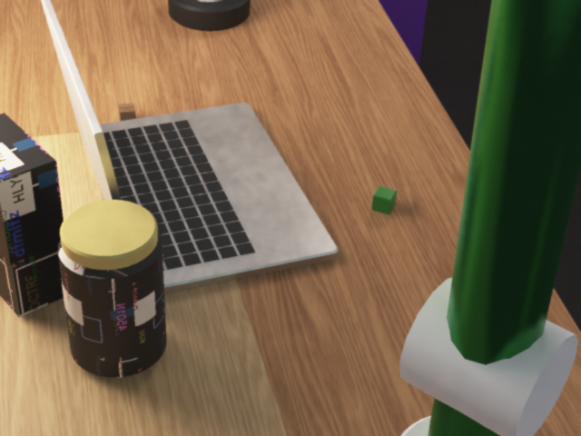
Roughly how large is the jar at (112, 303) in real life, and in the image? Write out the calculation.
Real size ≈ 15.7 cm
Endpoints: (107, 200), (116, 377)
Size in the image = √((116 - 107)² + (377 - 200)²) = 177 px
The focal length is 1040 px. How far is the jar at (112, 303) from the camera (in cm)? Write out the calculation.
Distance = focal length × real size / size in the image = 1040 × 15.7 / 177 = 92.2 cm
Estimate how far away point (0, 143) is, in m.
0.939
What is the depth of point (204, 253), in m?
1.054
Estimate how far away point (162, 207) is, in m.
1.113
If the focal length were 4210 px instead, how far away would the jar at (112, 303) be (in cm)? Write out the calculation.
Distance = focal length × real size / size in the image = 4210 × 15.7 / 177 = 373.4 cm
